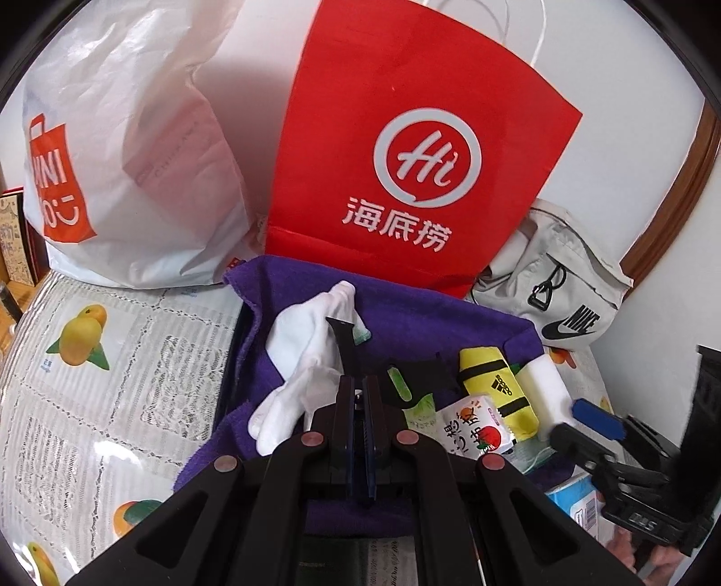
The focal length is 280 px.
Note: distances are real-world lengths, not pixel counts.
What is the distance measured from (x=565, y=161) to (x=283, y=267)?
0.419 meters

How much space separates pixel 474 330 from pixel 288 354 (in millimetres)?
217

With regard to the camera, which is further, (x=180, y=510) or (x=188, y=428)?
(x=188, y=428)

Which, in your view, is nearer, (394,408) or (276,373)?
(394,408)

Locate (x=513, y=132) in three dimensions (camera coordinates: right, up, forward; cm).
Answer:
(12.2, 14.1, 15.6)

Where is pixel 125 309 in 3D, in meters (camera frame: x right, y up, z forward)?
(-0.208, 0.003, 0.186)

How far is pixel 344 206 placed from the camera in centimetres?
21.9

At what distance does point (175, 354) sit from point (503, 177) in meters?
0.304

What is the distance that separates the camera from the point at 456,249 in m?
0.249

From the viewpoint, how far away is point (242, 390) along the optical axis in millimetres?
171

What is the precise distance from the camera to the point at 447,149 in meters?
0.174

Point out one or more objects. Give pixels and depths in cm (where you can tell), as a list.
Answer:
- red paper bag [415, 149]: 17.7 cm
- fruit-print tablecloth [99, 361]
- black watch strap [344, 343]: 18.9 cm
- purple towel [406, 316]: 28.1 cm
- white plastic bag [122, 149]

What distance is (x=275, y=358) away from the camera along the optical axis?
203 millimetres

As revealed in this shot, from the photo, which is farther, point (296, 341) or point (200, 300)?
point (200, 300)

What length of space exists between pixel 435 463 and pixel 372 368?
0.169 meters

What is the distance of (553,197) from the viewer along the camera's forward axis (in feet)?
1.064

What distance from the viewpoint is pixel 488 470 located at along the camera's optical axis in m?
0.062

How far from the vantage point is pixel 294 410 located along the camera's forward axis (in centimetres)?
14.8
